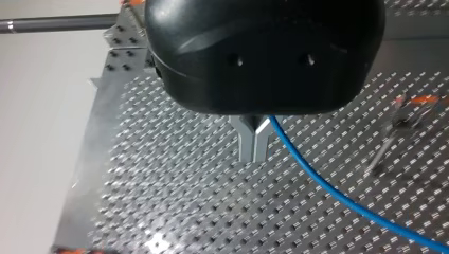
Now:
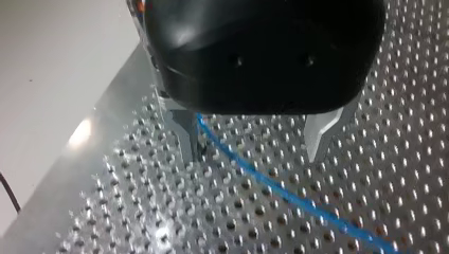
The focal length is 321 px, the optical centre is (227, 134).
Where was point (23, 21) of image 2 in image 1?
out of view
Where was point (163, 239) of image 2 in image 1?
out of view
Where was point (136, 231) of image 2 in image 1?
out of view
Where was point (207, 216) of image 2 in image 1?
out of view
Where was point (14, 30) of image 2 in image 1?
out of view
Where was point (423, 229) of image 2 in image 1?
out of view
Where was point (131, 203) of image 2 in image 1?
out of view
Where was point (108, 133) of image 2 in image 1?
out of view
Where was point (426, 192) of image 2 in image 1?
out of view
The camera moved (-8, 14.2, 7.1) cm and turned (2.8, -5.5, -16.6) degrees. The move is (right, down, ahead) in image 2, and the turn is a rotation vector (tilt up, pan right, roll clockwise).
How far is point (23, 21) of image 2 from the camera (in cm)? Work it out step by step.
In image 1: out of view, so can't triangulate
Estimated depth ≈ 143.1 cm
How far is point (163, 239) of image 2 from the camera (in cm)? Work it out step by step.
In image 1: out of view, so can't triangulate
Estimated depth ≈ 28.2 cm
